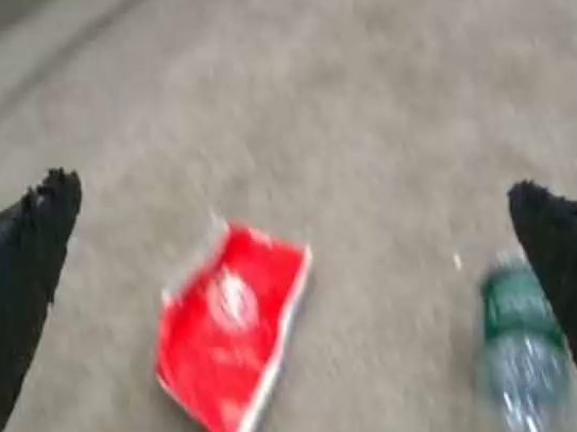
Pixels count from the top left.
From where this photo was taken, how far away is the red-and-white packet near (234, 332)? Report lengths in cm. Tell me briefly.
Close to 39.6 cm.

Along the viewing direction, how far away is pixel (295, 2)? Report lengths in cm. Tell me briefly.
Roughly 85.8 cm.

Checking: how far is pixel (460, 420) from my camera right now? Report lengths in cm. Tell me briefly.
It's roughly 38.6 cm from the lens.

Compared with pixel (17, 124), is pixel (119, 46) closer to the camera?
No.

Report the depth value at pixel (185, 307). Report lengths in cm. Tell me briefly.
Pixel (185, 307) sits about 38.8 cm away.

